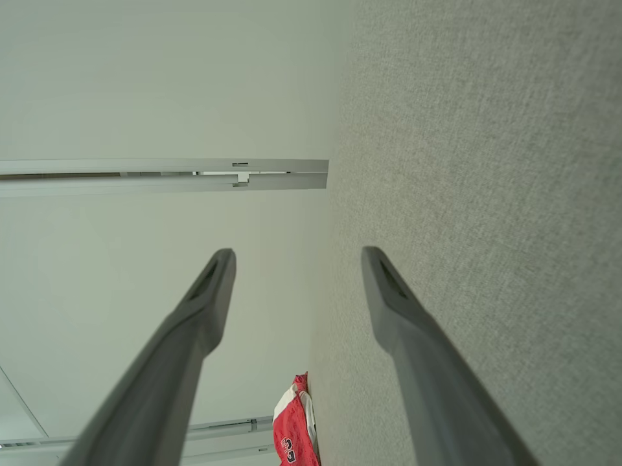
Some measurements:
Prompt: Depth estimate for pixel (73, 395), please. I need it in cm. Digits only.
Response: 94.8

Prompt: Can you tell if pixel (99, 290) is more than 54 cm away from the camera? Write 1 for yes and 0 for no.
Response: 1

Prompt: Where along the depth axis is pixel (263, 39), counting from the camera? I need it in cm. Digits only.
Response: 60.8

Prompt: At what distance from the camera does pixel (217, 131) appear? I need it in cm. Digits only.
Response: 67.7

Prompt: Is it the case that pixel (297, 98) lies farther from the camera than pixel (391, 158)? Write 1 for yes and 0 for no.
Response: 1

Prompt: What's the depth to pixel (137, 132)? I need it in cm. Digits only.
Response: 64.5

